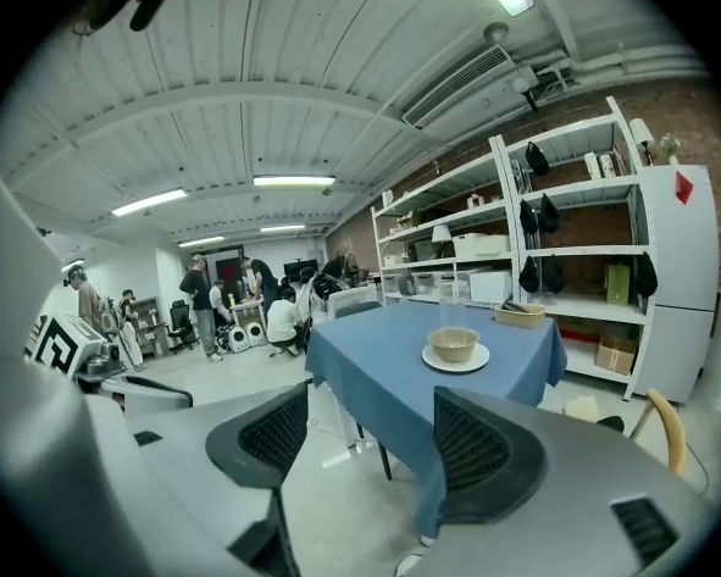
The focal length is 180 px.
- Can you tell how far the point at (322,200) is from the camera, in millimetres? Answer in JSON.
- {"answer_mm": 4278}
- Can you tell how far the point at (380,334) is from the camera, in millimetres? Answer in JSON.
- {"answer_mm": 629}
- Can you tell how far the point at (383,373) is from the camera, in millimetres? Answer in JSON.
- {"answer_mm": 380}
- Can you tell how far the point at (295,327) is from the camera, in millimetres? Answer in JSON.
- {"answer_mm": 2340}
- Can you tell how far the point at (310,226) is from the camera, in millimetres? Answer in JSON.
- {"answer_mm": 5204}
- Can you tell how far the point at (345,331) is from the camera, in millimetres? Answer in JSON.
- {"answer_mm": 725}
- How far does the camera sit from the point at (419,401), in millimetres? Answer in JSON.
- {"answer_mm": 271}
